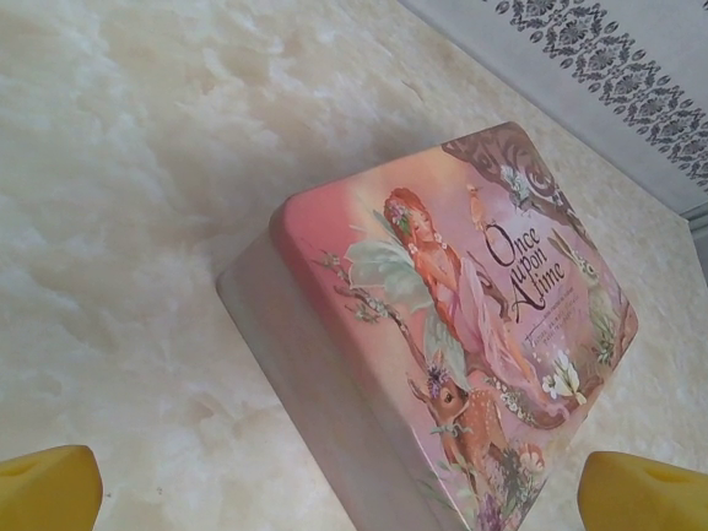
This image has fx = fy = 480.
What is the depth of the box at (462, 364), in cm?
23.0
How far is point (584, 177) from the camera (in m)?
0.606
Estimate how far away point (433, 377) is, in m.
0.215
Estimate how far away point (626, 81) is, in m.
0.609
